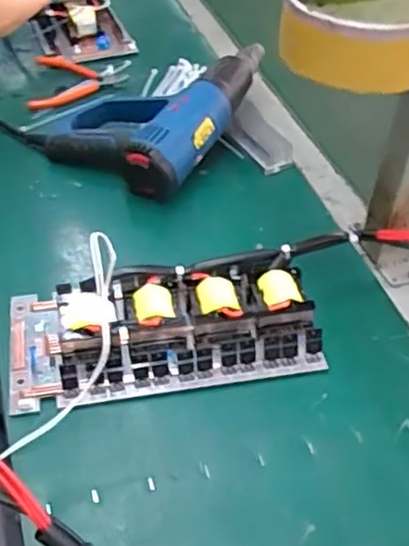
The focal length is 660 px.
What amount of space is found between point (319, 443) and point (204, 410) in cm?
10.2

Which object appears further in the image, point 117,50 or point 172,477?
point 117,50

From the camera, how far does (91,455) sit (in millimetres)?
543

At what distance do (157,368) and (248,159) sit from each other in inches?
14.15

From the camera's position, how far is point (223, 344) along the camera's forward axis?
599mm

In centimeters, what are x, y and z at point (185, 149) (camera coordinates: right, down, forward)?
(-2.2, -14.4, 76.8)

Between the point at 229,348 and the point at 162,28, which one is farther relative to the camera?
the point at 162,28

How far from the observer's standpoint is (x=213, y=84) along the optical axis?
2.631ft

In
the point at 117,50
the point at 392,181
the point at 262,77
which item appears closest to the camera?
the point at 392,181

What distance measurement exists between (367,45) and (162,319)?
0.284 meters

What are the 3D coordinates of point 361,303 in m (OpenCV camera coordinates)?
(0.160, 0.031, 0.672)

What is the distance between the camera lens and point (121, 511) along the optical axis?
0.515m

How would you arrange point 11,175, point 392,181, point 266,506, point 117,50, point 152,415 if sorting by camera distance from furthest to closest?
point 117,50 → point 11,175 → point 392,181 → point 152,415 → point 266,506

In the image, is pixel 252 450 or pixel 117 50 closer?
pixel 252 450

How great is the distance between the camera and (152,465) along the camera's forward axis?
1.778 ft

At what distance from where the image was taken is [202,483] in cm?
53.6

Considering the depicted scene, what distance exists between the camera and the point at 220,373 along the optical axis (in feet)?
1.965

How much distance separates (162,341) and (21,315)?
0.147m

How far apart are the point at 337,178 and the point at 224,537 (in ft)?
1.556

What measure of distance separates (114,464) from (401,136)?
387 mm

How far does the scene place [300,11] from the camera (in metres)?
0.479

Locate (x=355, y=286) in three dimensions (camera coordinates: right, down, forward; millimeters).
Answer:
(157, 14, 685)

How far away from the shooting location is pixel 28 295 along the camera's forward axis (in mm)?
657
